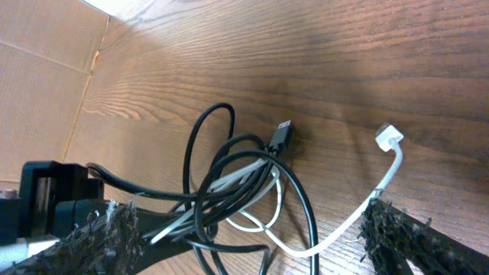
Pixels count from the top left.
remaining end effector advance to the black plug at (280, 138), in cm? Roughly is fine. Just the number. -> 11
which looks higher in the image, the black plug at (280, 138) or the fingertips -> the black plug at (280, 138)
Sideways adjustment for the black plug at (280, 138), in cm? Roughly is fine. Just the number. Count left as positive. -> -3
